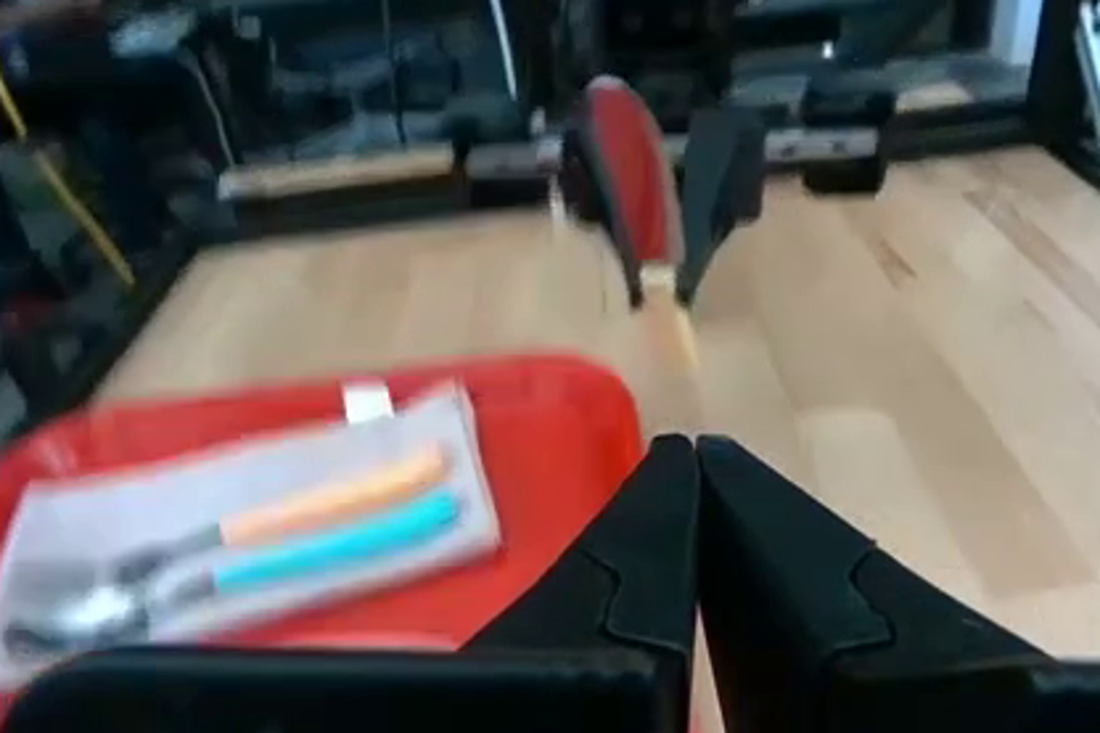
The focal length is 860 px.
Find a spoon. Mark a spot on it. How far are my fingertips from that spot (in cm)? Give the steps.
Where the fingertips would meet: at (666, 480), depth ~ 11.0 cm
Spoon: at (107, 615), depth ~ 37.5 cm
Forward = object depth - fingertip depth = 37.5 - 11.0 = 26.5 cm
Right of the fingertips ~ -22.2 cm
Down from the fingertips ~ 10.7 cm
Distance = sqrt(forward**2 + right**2 + down**2) = sqrt(26.5**2 + (-22.2)**2 + 10.7**2) = 36.2 cm
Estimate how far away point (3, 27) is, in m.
1.722
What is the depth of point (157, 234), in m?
2.077
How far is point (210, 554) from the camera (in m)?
0.401
